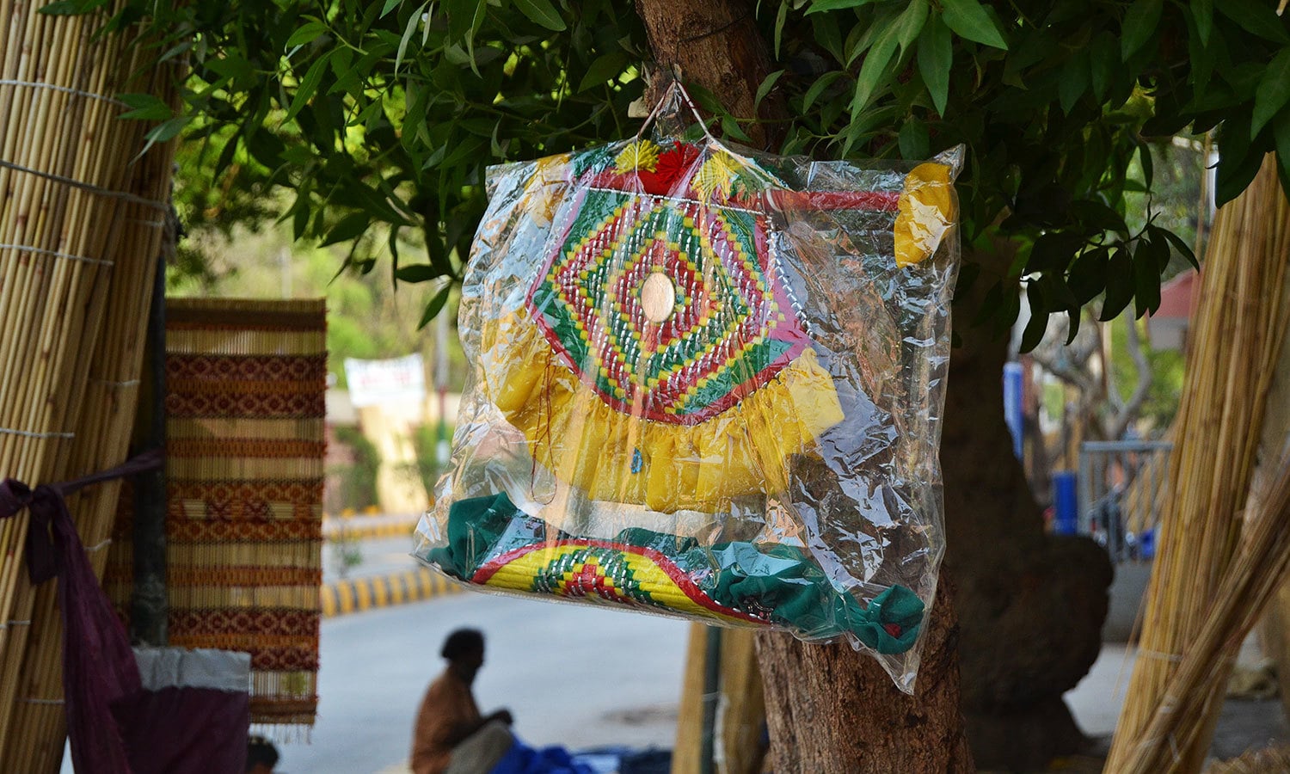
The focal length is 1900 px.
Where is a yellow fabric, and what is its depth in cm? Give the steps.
Location: (660, 444)
Edge pixels: (489, 395), (804, 451)
Apparent size = sqrt((804 - 489)^2 + (451 - 395)^2) = 320 px
True size ≈ 30.9 cm
Depth = focal length * true size / apparent size = 1900 * 30.9 / 320 = 183.5 cm
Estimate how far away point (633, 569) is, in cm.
179.1
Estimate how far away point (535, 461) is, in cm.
189.3
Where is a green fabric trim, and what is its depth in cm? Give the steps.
Location: (709, 567)
Edge pixels: (449, 520), (921, 621)
Apparent size = sqrt((921 - 449)^2 + (621 - 520)^2) = 483 px
True size ≈ 44.5 cm
Depth = focal length * true size / apparent size = 1900 * 44.5 / 483 = 175.1 cm
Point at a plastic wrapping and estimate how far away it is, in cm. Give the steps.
Location: (709, 386)
Edge pixels: (462, 334), (936, 438)
Apparent size = sqrt((936 - 462)^2 + (438 - 334)^2) = 485 px
True size ≈ 46.1 cm
Depth = focal length * true size / apparent size = 1900 * 46.1 / 485 = 180.6 cm
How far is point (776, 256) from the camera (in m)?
1.781
